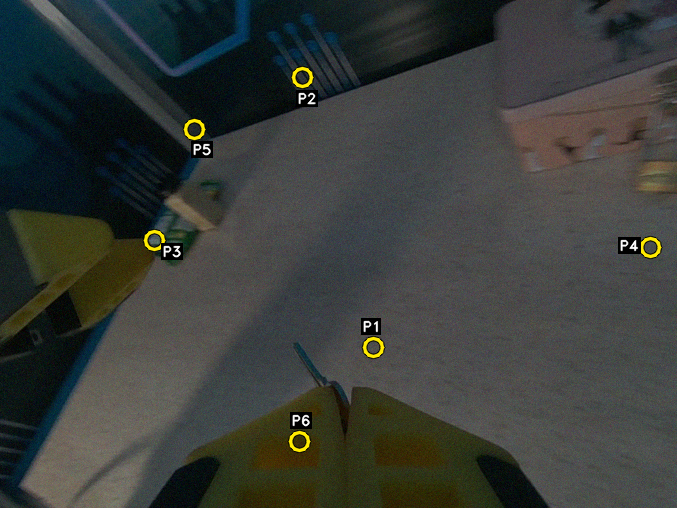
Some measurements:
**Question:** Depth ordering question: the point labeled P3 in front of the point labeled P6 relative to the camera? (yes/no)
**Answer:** No.

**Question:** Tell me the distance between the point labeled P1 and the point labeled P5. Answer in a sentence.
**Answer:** The direct distance between the point labeled P1 and the point labeled P5 works out to 730 mm.

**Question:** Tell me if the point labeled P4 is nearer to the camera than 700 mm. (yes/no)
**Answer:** Yes.

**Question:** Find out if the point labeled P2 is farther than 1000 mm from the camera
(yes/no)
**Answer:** No.

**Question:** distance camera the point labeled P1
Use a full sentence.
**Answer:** The camera's distance to the point labeled P1 comes out to 409 mm.

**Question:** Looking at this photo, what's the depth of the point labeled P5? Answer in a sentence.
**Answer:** Measured from the camera, the point labeled P5 is 921 mm away.

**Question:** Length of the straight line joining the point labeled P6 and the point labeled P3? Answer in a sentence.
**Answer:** Going straight from the point labeled P6 to the point labeled P3 covers 757 mm.

